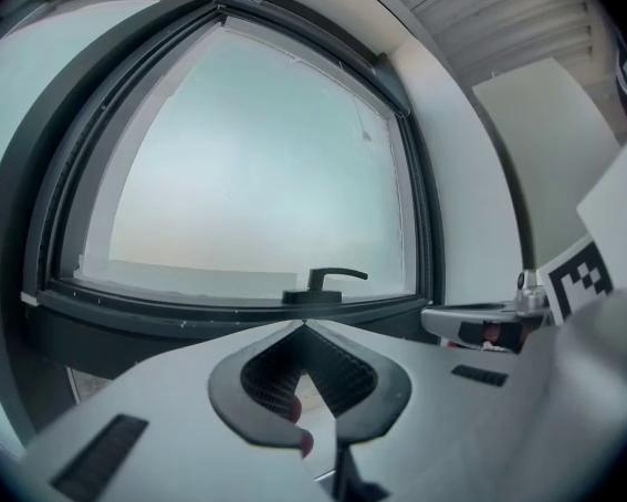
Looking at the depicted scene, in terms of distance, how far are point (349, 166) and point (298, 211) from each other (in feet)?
0.772

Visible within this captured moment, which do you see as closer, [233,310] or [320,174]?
[233,310]

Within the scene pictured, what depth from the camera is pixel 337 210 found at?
390mm

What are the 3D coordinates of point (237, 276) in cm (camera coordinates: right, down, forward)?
(-12.1, 4.3, 24.9)

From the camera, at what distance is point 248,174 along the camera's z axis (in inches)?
10.72

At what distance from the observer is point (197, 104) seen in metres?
0.214

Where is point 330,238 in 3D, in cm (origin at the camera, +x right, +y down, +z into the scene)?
(3.7, -2.8, 36.8)

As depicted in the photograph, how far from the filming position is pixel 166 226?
194 millimetres

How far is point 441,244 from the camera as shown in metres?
0.489

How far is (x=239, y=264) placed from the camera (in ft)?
0.832

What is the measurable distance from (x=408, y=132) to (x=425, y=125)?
4.79 inches

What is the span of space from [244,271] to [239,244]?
4.5 cm

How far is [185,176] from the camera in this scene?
0.688ft

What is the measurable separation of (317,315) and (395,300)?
9.40 inches

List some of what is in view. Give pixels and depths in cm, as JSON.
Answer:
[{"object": "handle", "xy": [319, 280], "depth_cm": 29.5}]

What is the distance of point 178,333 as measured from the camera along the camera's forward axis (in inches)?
5.44

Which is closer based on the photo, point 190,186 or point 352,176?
point 190,186

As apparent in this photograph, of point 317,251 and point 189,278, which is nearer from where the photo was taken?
point 189,278
